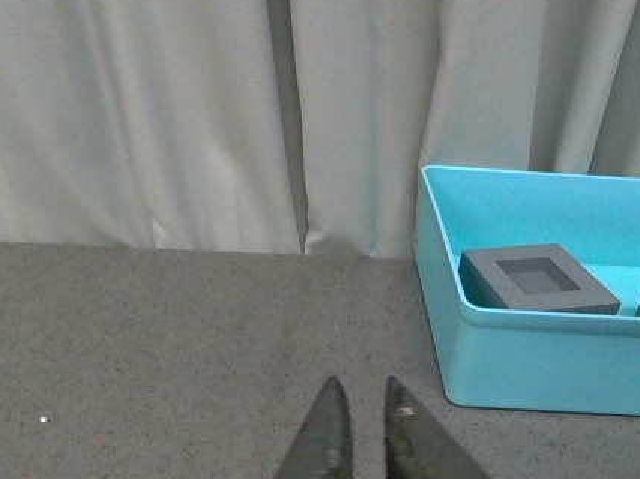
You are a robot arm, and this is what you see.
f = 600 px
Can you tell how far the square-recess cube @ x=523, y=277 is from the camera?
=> approx. 49.4 centimeters
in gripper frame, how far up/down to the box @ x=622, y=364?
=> 19.4 centimeters down
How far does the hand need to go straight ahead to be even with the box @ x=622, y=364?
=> approx. 26.3 centimeters
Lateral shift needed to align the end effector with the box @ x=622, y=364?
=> 22.4 centimeters to the right
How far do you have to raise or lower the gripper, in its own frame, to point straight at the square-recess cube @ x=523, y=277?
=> 17.3 centimeters down
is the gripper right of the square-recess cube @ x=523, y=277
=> no
